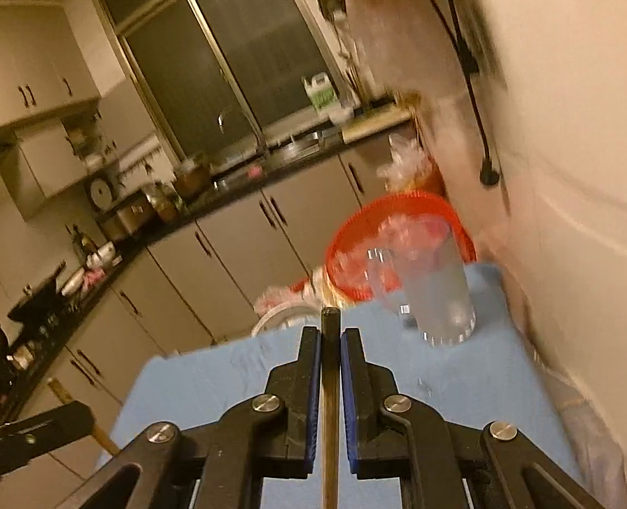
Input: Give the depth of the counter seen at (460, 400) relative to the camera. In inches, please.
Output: 13.1 inches
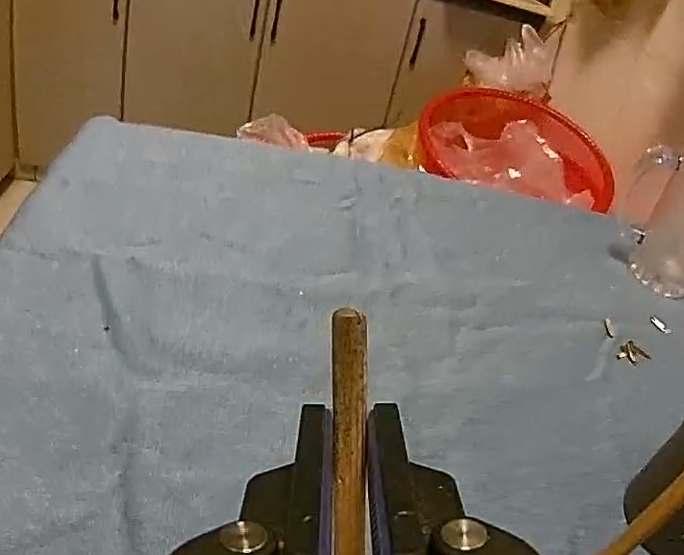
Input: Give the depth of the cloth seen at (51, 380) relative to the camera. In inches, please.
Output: 12.5 inches
